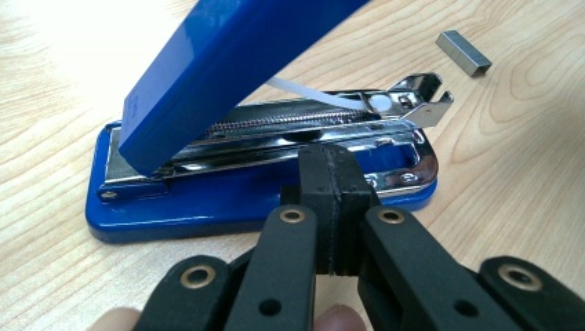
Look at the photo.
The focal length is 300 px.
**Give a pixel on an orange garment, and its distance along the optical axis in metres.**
not in frame

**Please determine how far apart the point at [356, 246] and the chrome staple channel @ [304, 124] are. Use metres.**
0.046 m

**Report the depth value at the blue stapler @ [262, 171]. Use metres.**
0.113 m

